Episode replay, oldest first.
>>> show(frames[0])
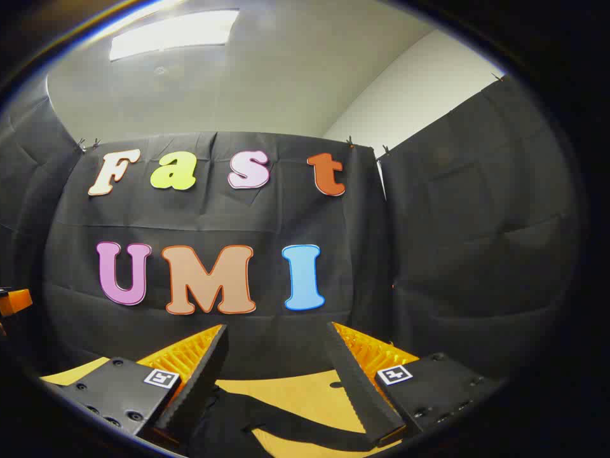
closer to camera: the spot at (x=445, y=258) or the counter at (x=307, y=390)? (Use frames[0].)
The counter at (x=307, y=390).
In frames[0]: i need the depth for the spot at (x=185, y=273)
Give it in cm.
About 65.7 cm.
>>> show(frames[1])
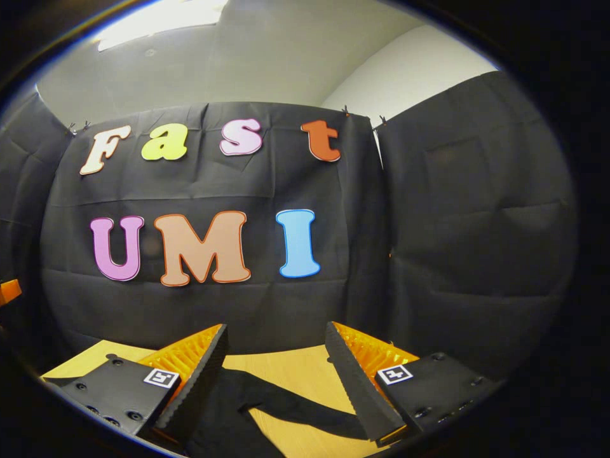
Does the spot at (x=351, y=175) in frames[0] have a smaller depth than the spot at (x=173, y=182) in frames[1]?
Nope.
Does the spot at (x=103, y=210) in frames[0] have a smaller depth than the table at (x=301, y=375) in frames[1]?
Nope.
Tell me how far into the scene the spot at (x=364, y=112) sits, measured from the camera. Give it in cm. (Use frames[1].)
About 160.1 cm.
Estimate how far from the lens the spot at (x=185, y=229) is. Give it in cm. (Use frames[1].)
About 67.6 cm.
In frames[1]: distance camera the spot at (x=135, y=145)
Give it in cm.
About 65.2 cm.
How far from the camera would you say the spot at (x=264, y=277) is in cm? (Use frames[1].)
About 74.9 cm.
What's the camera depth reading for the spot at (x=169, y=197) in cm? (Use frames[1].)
About 68.0 cm.
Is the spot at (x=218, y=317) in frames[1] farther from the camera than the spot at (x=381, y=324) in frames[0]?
Nope.
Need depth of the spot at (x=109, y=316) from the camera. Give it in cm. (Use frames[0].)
About 48.7 cm.
